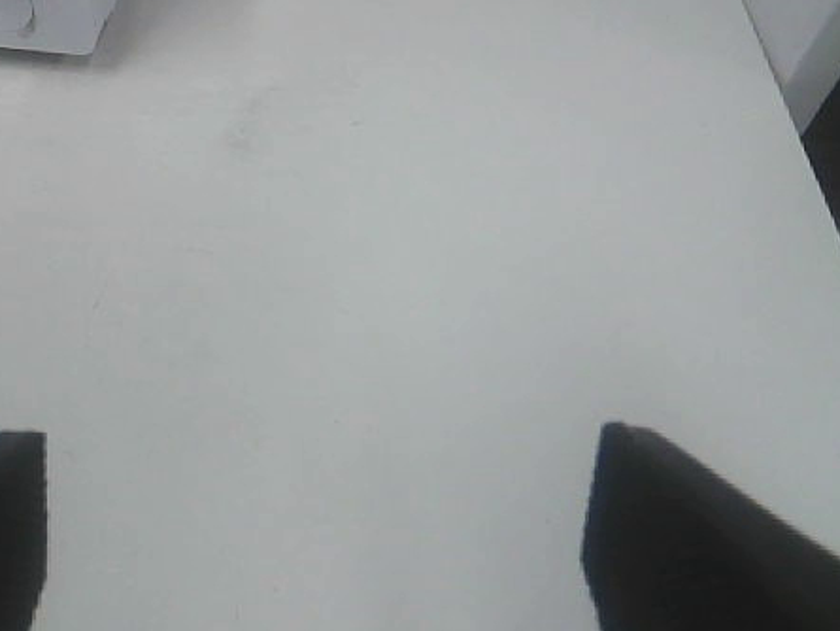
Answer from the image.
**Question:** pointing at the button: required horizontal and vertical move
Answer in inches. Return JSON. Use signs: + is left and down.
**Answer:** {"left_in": 6.1, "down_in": -0.6}

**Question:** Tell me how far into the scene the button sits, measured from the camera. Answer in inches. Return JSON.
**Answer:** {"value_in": 19.3}

